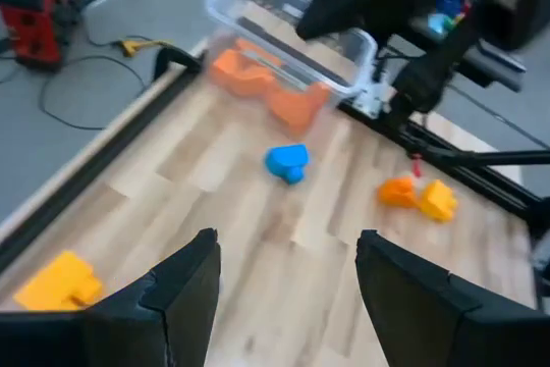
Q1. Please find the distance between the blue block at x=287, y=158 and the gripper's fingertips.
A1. 41.7 cm

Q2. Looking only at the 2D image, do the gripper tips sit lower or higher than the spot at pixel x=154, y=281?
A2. higher

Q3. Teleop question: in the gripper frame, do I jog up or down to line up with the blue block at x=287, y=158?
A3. down

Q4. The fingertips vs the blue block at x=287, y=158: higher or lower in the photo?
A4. lower

